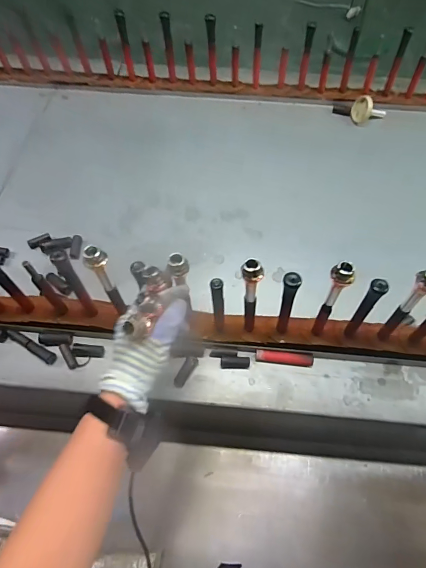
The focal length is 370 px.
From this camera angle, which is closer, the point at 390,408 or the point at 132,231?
the point at 390,408

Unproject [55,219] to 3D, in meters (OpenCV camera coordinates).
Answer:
(-0.313, -0.127, 0.768)

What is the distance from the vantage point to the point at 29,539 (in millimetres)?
319

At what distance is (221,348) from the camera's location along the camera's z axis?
584mm

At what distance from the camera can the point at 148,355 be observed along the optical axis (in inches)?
16.09

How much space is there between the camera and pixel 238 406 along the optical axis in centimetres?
54.8

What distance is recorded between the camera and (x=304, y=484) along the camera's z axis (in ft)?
2.137

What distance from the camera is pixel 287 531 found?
2.023 ft

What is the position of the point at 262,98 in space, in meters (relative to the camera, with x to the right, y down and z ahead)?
(0.128, -0.468, 0.967)

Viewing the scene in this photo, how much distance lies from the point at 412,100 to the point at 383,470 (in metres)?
0.888

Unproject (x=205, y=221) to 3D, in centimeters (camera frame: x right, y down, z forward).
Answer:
(-1.5, -12.2, 74.0)

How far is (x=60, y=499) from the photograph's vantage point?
1.122 feet

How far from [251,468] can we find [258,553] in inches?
5.21

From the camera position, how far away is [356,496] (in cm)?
64.0

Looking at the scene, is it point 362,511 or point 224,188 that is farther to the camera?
point 224,188

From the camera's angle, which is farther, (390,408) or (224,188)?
(224,188)

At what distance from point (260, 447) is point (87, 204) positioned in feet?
2.011

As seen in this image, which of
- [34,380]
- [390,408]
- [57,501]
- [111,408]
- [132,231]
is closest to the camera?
[57,501]

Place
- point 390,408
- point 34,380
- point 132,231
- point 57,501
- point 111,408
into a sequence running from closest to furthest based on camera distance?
1. point 57,501
2. point 111,408
3. point 390,408
4. point 34,380
5. point 132,231

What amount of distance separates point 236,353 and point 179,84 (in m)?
0.744

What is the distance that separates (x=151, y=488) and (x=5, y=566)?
345 millimetres

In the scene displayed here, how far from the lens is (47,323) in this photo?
2.031 feet

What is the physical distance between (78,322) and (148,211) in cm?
27.6
